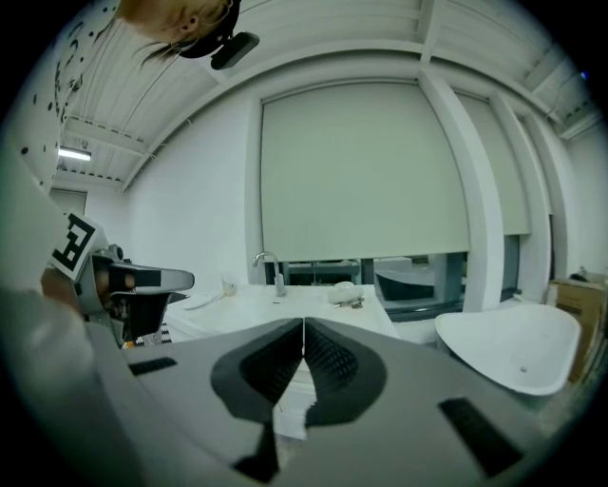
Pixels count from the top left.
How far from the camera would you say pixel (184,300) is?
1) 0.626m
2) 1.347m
1)
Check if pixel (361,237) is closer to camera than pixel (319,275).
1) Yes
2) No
1)
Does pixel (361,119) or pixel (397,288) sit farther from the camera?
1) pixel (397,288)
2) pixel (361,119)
1)
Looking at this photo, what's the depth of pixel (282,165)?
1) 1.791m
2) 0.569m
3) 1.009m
3)
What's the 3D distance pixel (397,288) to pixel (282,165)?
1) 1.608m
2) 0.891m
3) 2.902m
1)
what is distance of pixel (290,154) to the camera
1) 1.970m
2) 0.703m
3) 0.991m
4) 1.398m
3)
